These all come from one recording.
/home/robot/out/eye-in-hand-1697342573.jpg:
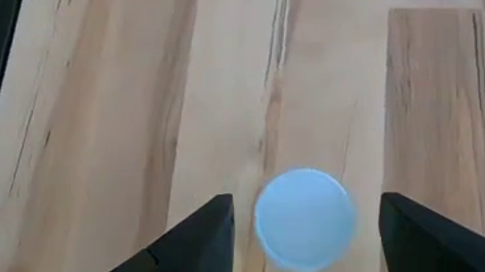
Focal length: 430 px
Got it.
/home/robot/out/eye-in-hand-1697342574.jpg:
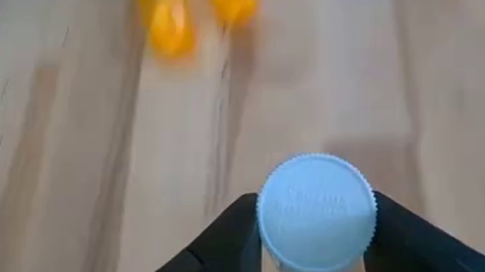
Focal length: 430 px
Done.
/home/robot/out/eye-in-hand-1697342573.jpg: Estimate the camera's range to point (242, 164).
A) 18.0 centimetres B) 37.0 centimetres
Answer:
A
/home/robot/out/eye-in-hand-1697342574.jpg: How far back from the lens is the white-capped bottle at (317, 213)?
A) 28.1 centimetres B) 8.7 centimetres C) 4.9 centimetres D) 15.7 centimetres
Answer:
B
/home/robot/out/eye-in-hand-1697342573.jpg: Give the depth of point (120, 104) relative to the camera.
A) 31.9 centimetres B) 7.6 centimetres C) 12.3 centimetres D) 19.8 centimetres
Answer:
D
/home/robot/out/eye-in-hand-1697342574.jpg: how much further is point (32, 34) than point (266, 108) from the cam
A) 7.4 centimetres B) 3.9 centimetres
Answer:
B
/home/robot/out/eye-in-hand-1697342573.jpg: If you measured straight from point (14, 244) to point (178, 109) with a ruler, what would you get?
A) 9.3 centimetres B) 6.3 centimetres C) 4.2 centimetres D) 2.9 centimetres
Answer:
A
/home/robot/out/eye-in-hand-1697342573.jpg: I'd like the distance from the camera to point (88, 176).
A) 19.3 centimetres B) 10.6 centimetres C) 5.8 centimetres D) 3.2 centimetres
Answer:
A
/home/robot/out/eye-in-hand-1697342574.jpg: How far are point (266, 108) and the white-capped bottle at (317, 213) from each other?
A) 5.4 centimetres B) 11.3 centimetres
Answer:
B
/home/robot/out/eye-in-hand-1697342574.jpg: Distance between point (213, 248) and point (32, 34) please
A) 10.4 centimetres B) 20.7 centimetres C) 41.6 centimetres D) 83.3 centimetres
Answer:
B
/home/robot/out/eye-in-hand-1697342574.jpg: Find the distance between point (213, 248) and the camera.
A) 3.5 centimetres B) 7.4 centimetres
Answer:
B
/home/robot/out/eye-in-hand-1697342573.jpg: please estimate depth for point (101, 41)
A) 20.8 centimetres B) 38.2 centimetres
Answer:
A
